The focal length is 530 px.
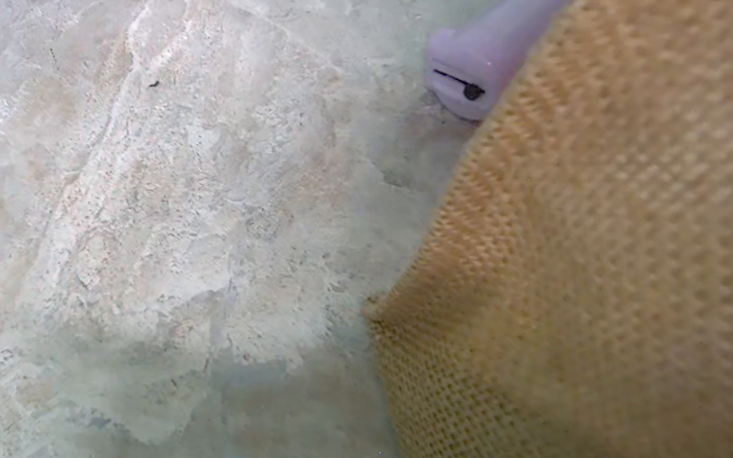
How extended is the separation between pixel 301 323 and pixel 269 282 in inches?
0.68

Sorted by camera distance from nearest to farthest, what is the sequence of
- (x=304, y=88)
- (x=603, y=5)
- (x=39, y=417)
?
(x=603, y=5) → (x=39, y=417) → (x=304, y=88)

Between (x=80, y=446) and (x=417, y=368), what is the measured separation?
101 mm

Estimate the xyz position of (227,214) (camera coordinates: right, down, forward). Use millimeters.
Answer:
(-53, -5, 195)

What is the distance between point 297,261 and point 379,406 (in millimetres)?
51

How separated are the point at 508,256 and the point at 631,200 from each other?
32mm

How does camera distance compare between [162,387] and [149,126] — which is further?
[149,126]

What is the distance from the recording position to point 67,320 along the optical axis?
0.533 ft

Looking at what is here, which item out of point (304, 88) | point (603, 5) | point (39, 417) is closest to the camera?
point (603, 5)

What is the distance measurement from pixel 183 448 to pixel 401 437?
6.4cm

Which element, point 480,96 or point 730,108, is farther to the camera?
point 480,96

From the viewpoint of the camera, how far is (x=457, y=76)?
225 millimetres

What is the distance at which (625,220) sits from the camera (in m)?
0.097

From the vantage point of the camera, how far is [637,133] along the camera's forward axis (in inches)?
3.50

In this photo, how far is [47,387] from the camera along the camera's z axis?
151 mm

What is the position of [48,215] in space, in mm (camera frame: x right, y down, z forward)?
(-121, -4, 179)

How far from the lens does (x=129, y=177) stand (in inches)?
7.69

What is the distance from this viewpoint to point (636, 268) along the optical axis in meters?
0.098

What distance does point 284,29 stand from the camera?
25.4 cm

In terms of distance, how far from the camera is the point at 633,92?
0.279ft

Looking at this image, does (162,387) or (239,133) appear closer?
(162,387)

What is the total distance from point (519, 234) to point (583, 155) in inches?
0.95

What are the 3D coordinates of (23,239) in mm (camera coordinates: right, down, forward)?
(-127, 5, 173)
